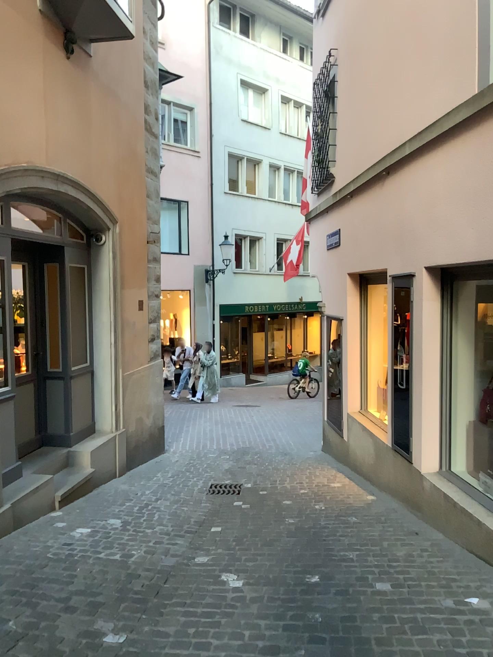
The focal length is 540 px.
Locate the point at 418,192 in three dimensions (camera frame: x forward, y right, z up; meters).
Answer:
(4.54, 1.44, 1.07)

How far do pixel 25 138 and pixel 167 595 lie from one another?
3.53 m

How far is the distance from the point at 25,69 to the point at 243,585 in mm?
4194

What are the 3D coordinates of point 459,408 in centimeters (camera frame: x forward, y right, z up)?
(458, 180, -73)

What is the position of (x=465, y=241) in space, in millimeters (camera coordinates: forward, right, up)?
(3791, 1526, 557)

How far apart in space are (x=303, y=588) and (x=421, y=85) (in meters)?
3.89

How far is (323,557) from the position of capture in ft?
12.3

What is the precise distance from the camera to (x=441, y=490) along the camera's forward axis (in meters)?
4.22

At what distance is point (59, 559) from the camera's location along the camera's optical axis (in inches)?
145

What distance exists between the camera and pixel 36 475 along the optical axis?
4816 mm

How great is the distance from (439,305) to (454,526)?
5.76ft

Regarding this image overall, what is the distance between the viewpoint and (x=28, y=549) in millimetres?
3830

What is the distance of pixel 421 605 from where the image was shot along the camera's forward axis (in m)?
2.96

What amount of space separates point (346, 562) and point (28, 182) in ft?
12.1

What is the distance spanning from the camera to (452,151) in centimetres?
397

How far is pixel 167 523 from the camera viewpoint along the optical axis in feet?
14.8

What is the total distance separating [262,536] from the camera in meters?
4.20
